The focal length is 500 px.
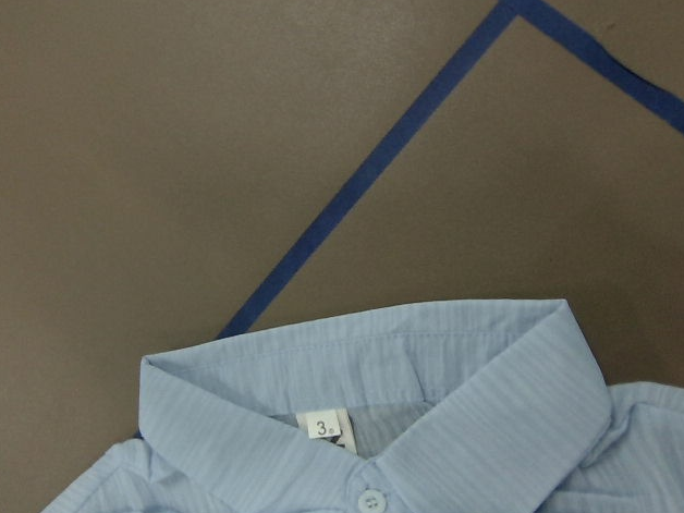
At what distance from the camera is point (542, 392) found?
0.657ft

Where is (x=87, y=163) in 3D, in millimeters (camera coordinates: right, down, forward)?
(-139, -51, 276)

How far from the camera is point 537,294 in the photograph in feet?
0.69

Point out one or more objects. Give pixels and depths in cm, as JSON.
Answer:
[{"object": "white neck label", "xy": [325, 425], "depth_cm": 23.3}, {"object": "pale button", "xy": [370, 501], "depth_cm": 22.4}]

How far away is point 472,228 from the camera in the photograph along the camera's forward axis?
21.8 centimetres

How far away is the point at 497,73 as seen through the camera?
0.22 metres

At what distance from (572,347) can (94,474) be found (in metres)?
0.24

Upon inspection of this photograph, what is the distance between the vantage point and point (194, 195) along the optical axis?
0.25 meters

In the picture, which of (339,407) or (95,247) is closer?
(339,407)

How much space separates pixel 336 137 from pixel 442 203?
0.06 meters

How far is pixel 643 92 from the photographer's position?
200mm

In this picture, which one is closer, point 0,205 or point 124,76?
point 124,76

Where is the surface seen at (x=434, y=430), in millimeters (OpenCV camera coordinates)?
(39, 75, 216)

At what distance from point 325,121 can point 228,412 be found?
0.15 metres

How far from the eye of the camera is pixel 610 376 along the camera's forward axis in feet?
0.67

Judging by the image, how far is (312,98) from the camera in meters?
0.24

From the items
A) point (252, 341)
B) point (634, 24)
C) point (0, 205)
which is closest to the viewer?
point (634, 24)

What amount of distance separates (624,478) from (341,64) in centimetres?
21.3
